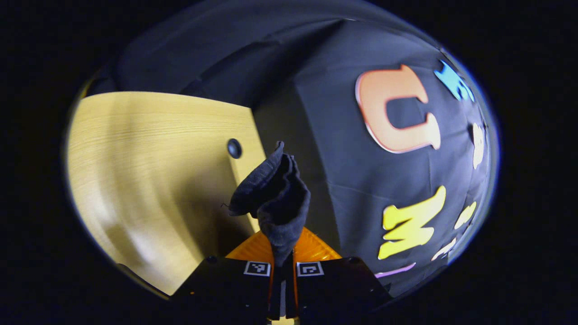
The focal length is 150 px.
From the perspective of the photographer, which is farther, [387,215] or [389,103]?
[387,215]

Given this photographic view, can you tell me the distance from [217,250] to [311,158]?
341mm

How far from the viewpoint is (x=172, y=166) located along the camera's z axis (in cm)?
17.9

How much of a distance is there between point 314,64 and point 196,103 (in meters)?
0.35

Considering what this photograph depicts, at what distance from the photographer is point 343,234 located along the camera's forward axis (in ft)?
1.34

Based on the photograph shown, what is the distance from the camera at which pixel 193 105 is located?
0.24 metres

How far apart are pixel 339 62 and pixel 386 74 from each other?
158 mm

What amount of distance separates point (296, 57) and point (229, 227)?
0.56 meters

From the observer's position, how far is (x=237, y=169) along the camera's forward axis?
1.107 ft

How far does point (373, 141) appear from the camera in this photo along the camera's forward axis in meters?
0.34

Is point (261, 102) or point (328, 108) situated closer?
point (328, 108)

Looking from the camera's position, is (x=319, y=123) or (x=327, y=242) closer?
(x=319, y=123)

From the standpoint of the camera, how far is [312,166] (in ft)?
1.32

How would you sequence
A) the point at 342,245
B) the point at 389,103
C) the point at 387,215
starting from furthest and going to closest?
the point at 342,245 > the point at 387,215 > the point at 389,103

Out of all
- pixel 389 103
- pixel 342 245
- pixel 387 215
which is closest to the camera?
pixel 389 103

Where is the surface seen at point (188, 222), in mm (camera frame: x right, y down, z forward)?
(-159, 104, 174)

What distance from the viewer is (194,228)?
0.18 metres

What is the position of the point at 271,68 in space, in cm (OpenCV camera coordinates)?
(-5.5, -36.7, 38.0)

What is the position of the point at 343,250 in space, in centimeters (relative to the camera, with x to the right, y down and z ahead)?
(20.6, 35.9, 41.9)

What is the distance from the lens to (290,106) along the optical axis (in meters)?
0.39

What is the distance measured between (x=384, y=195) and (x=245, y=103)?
58.5cm

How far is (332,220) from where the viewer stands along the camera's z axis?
41.2cm

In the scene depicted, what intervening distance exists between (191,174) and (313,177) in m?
0.31
